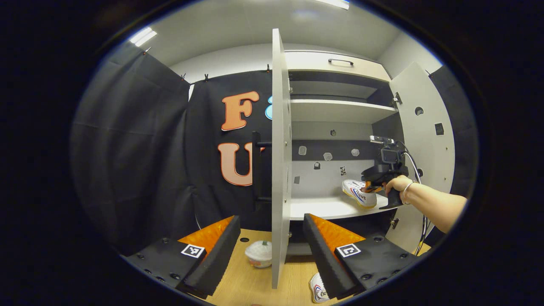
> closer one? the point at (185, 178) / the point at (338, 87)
the point at (338, 87)
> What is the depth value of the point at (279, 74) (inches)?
7.2 inches
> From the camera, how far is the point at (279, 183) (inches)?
7.2 inches
